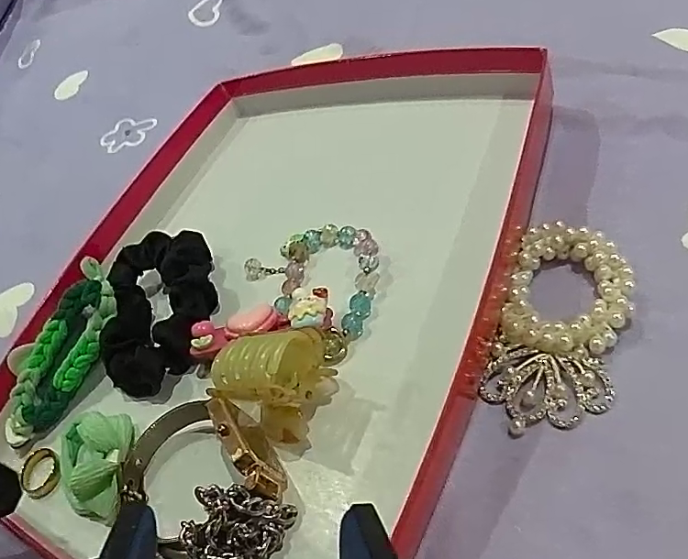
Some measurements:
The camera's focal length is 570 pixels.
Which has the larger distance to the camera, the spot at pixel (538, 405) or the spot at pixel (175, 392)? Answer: The spot at pixel (175, 392)
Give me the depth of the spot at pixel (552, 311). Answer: 19.8 centimetres
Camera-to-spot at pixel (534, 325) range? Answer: 18.5 centimetres
